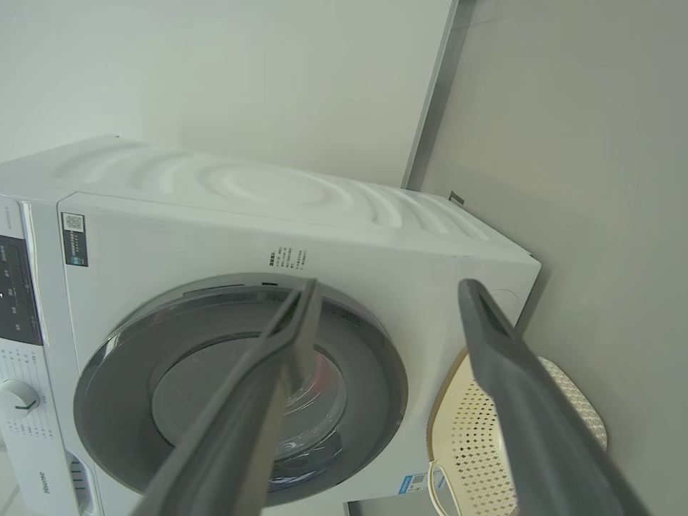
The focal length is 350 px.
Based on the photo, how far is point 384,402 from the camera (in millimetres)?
542

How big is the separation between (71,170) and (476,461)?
0.759 meters

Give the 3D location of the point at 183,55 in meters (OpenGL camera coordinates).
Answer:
(-0.366, 0.464, -0.828)

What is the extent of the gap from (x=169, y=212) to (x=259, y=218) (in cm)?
9.8

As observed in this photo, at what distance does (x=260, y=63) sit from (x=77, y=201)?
0.622m

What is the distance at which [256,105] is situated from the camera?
90.0 cm

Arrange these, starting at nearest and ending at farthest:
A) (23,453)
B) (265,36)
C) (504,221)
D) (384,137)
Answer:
(23,453)
(504,221)
(265,36)
(384,137)

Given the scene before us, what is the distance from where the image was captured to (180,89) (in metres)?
0.860

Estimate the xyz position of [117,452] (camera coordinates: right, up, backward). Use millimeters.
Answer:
(-308, -265, -498)

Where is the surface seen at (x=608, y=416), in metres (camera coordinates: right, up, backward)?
(0.343, -0.206, -0.425)

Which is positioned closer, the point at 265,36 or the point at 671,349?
the point at 671,349

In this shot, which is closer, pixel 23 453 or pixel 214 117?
pixel 23 453

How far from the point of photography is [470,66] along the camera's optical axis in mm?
895

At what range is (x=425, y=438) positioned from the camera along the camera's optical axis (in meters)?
0.655

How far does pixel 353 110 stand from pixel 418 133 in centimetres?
20.1

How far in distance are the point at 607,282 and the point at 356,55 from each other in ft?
2.512

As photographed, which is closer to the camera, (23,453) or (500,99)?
(23,453)

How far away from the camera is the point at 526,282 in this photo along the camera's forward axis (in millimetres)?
530

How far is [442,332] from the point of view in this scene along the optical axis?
545 mm

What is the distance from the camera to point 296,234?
17.26 inches

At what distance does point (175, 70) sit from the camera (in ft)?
2.754

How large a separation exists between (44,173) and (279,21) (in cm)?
61.7

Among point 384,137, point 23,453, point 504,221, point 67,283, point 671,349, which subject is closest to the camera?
point 671,349
